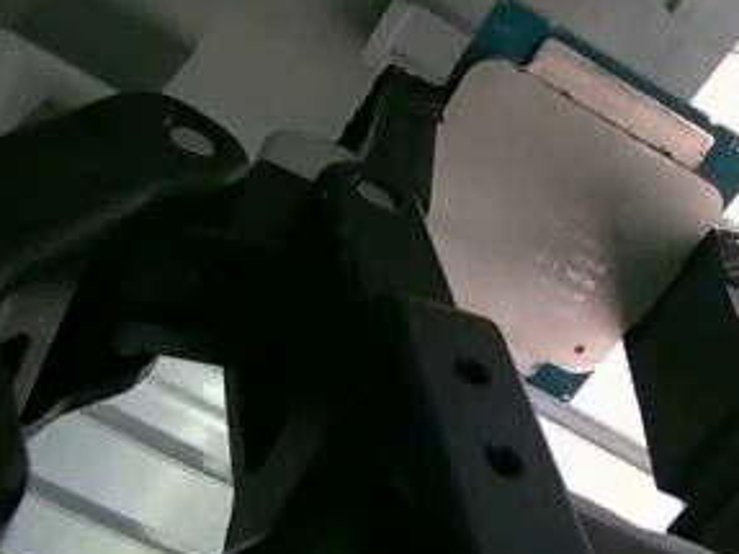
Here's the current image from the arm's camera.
Please tell me whether point 531,176 or point 542,506 is farther from the camera.
(A) point 542,506
(B) point 531,176
B
Which has the larger depth value, point 650,47 or point 567,212?
(A) point 567,212
(B) point 650,47
B
Need the closer of point 395,452 and point 493,158 to the camera.
(A) point 395,452
(B) point 493,158
A
Along the viewing direction, how far away is point 572,271?
(A) 15.2 centimetres
(B) 7.9 centimetres
(C) 29.2 centimetres
(D) 4.1 centimetres
A
Could you work out the distance between point 395,452 and point 572,271?
(A) 7.7 centimetres
(B) 16.6 centimetres
A
